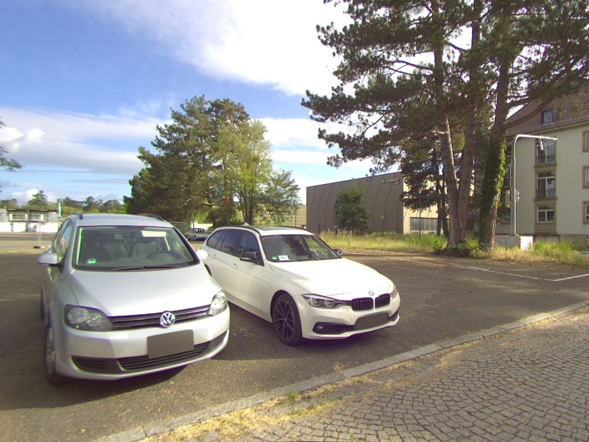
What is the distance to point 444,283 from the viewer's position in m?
8.82

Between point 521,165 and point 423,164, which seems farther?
point 423,164

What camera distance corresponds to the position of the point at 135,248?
542cm

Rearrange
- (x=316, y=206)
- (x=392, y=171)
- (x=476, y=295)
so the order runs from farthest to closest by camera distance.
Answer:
(x=316, y=206) > (x=392, y=171) > (x=476, y=295)

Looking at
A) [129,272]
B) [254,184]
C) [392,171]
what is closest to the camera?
[129,272]

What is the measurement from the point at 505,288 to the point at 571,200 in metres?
36.6

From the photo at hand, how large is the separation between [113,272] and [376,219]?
5893 cm

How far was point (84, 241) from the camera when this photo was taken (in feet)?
19.6

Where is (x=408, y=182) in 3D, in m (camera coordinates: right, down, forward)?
(15.63, -5.14, 49.15)

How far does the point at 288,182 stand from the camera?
43783 mm

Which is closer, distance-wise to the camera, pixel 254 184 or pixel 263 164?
pixel 263 164

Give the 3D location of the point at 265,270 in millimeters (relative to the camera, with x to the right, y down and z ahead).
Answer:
(-400, 679, 5143)

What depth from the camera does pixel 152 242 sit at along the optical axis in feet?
18.5

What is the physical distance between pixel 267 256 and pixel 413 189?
41744 millimetres

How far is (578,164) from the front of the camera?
35.6m

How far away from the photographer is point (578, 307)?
22.9 feet

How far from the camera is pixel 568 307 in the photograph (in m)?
6.94

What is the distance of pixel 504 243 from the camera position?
18.2 meters

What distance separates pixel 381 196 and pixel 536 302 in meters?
53.5

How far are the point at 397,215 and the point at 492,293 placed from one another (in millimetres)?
50276

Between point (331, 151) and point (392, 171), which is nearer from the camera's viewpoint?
point (331, 151)

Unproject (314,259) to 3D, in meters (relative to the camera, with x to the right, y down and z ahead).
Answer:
(0.30, 0.55, 5.35)

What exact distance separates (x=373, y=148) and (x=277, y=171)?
29.4 meters
